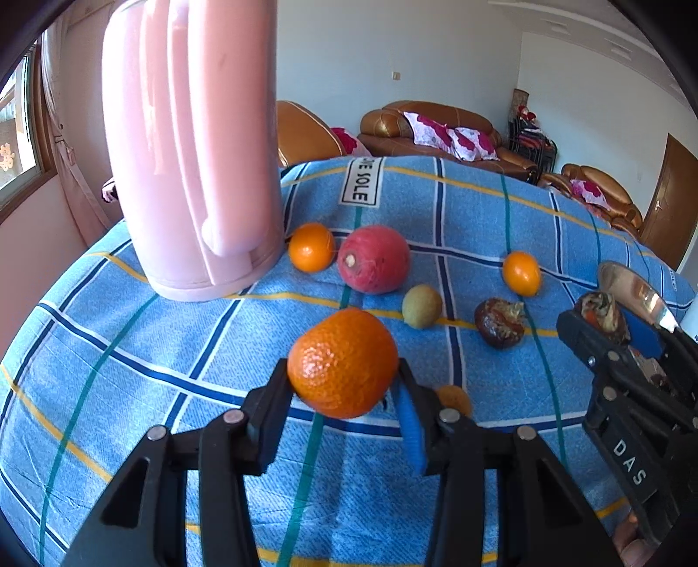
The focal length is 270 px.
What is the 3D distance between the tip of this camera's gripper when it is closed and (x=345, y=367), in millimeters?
41

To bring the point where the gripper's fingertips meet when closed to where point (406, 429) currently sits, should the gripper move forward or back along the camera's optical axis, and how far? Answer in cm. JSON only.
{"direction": "back", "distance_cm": 4.7}

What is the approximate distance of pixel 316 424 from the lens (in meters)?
0.122

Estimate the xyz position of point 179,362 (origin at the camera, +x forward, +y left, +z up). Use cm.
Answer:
(14.1, 10.1, -4.0)

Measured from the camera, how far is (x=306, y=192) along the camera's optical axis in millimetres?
258

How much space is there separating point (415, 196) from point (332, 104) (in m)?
2.341

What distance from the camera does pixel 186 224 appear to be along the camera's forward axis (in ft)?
0.462

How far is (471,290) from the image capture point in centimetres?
20.2

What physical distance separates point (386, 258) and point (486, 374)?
10.0cm

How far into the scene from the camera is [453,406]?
0.371 feet

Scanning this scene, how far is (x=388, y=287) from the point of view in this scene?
178 mm

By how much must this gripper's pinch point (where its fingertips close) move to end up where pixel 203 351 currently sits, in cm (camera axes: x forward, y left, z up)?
(1.9, 8.6, 0.1)

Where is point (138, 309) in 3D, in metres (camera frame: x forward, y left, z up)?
(0.167, 0.161, -0.009)

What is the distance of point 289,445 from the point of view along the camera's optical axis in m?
0.112

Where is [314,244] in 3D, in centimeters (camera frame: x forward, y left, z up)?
(19.2, 2.0, 4.0)

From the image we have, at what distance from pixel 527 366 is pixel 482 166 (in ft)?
8.312

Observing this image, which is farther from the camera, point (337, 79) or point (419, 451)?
point (337, 79)

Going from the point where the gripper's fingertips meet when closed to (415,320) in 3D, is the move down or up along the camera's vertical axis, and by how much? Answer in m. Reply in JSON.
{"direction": "up", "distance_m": 0.021}

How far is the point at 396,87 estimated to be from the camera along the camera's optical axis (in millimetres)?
2016

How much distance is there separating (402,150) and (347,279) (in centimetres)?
205.9

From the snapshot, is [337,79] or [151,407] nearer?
[151,407]

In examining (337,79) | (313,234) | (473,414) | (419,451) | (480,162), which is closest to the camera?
(419,451)

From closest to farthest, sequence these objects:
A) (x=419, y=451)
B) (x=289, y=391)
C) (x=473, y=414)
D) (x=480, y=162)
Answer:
(x=419, y=451)
(x=289, y=391)
(x=473, y=414)
(x=480, y=162)

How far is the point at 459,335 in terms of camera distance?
0.552ft

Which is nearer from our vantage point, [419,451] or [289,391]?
[419,451]

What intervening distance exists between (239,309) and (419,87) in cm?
307.9

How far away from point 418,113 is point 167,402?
9.023 ft
